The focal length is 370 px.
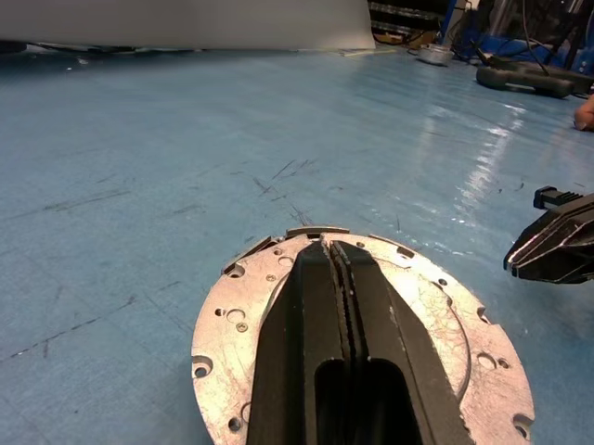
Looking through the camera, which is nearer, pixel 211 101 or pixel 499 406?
pixel 499 406

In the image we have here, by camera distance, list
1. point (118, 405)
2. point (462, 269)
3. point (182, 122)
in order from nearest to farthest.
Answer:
point (118, 405), point (462, 269), point (182, 122)

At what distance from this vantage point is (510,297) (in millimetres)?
194

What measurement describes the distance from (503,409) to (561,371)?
9.4 centimetres

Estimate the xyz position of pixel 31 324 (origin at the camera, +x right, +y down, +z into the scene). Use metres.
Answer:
(-0.100, 0.038, 0.136)

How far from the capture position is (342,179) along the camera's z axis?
0.29m

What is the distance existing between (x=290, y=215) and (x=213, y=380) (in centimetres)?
14.9

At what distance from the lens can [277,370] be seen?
0.06 m

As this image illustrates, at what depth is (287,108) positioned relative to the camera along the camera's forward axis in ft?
1.39

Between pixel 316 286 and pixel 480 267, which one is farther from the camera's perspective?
pixel 480 267

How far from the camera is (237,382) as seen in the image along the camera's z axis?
8.9 centimetres

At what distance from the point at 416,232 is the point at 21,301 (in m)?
0.21

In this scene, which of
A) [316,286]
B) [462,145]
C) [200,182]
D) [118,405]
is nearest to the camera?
[316,286]

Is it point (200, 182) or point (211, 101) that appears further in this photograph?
point (211, 101)

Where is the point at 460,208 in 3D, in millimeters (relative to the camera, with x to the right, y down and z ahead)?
(121, -12, 273)

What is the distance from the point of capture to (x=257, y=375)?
62 mm

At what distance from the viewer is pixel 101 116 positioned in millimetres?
328

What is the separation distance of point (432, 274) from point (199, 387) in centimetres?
8.6

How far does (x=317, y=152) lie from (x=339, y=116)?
0.12 meters

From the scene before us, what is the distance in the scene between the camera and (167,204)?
0.722 feet

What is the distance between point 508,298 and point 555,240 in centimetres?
5.9

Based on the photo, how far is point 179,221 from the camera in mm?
207

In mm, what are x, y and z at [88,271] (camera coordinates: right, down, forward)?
(-94, 21, 163)
